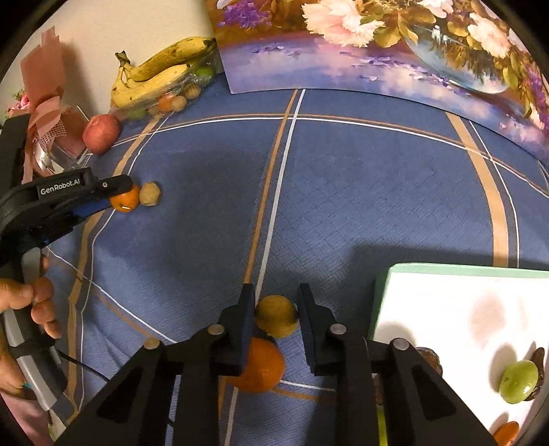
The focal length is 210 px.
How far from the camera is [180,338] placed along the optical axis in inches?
5.24

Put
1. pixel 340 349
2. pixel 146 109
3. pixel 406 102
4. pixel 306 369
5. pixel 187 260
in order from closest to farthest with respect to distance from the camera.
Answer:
pixel 340 349 < pixel 306 369 < pixel 187 260 < pixel 406 102 < pixel 146 109

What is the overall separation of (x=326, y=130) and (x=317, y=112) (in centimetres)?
3.2

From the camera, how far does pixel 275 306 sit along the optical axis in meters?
0.113

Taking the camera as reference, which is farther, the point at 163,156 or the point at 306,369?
the point at 163,156

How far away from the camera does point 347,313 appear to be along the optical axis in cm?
12.0

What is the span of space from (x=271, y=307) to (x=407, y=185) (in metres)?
0.135

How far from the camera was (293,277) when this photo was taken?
0.135 metres

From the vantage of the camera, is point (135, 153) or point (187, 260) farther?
point (135, 153)

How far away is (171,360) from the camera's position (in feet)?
0.209

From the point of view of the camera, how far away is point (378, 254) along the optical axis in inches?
5.00

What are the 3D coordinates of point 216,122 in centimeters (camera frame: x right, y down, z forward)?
(-6.6, -13.1, 21.2)

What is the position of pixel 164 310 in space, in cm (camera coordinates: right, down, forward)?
(-8.6, 5.9, 14.3)

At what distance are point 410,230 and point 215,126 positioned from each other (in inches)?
8.61

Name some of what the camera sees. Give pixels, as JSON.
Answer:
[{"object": "ribboned gift bouquet", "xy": [45, 103]}]

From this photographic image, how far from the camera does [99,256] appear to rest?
0.589 feet

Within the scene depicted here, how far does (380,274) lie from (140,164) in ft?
0.920

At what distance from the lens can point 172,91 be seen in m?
0.221
